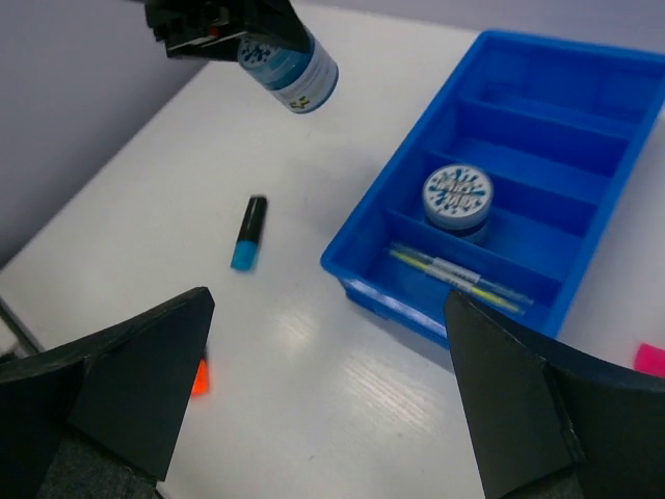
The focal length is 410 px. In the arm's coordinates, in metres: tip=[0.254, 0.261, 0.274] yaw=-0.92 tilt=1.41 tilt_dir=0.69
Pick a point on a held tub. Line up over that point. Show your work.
Held tub: pixel (291, 68)
Where the gripper would land: (411, 410)
Gap right in the picture: about -0.059 m
Gap up in the picture: about 0.251 m
Picture right, in the arm's axes = (cos(yaw), sin(yaw)) = (cos(-0.92), sin(-0.92)) = (0.606, -0.796)
Picture up, in the arm's axes = (-sin(yaw), cos(yaw)) = (0.796, 0.606)
Move = gap right * picture right + gap up * picture up = -0.059 * (0.606, -0.796) + 0.251 * (0.796, 0.606) = (0.164, 0.199) m
Goal = tip + move = (0.254, 0.261) + (0.164, 0.199) = (0.418, 0.460) m
Length of the move = sqrt(0.164^2 + 0.199^2) = 0.258 m
Lined up before moving (within 0.02 m)? 0.258 >= 0.02, so no
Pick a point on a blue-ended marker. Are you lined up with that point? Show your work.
Blue-ended marker: pixel (248, 233)
Where the gripper would land: (411, 410)
Gap right in the picture: about -0.178 m
Gap up in the picture: about 0.207 m
Picture right, in the arm's axes = (cos(yaw), sin(yaw)) = (cos(-0.92), sin(-0.92)) = (0.606, -0.796)
Picture up, in the arm's axes = (-sin(yaw), cos(yaw)) = (0.796, 0.606)
Move = gap right * picture right + gap up * picture up = -0.178 * (0.606, -0.796) + 0.207 * (0.796, 0.606) = (0.057, 0.267) m
Goal = tip + move = (0.254, 0.261) + (0.057, 0.267) = (0.311, 0.528) m
Length of the move = sqrt(0.057^2 + 0.267^2) = 0.273 m
Lined up (within 0.02 m)? 0.273 >= 0.02, so no
